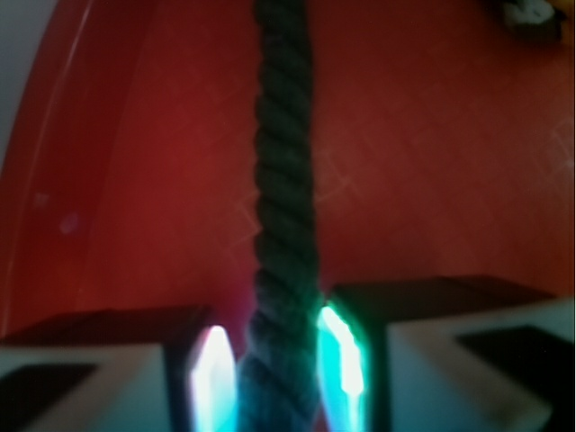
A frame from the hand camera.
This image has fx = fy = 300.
In three-dimensional space, how far apart are the spot at column 396, row 200 and the spot at column 517, row 147?
Answer:
3.1 centimeters
Could you estimate how far the spot at column 525, row 97 is from the camera?
Answer:
6.5 centimeters
Measure the straight-line distance from the spot at column 208, row 92 to the spot at column 257, row 105.
Answer:
1.4 centimeters
